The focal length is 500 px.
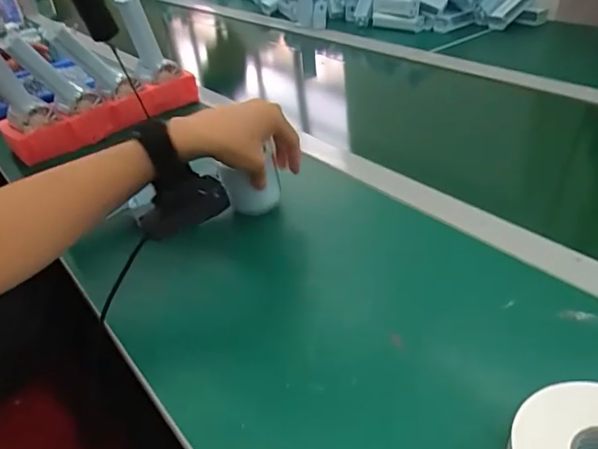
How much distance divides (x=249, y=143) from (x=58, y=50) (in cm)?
42.4

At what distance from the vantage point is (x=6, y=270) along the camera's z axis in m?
0.42

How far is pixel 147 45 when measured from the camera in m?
0.73

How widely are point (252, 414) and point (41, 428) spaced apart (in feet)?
1.48

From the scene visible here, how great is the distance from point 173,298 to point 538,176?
96.8 cm

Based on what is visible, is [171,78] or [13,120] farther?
[171,78]

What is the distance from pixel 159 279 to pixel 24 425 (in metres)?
0.45

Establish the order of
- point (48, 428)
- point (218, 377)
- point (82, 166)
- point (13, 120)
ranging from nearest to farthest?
point (82, 166) → point (218, 377) → point (13, 120) → point (48, 428)

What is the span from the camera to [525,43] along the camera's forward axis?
0.96 metres

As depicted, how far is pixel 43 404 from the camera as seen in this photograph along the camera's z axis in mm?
736

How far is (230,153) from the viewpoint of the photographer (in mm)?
410

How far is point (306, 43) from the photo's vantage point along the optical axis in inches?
43.45

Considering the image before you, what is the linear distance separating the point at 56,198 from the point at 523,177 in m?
1.08

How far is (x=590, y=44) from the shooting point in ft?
3.01

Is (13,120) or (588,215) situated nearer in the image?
(13,120)

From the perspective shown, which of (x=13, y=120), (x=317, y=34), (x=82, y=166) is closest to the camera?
(x=82, y=166)

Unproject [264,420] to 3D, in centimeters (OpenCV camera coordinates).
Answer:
(-3.5, 19.6, 49.3)

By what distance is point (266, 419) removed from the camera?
0.49 metres

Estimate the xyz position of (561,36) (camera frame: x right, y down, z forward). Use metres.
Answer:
(0.492, -0.353, 0.969)

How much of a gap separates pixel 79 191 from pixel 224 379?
0.760 ft

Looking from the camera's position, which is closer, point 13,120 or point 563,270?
point 563,270

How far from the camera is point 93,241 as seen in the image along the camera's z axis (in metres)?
0.51

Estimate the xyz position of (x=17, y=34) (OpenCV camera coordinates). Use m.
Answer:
(-0.340, -0.230, 0.596)
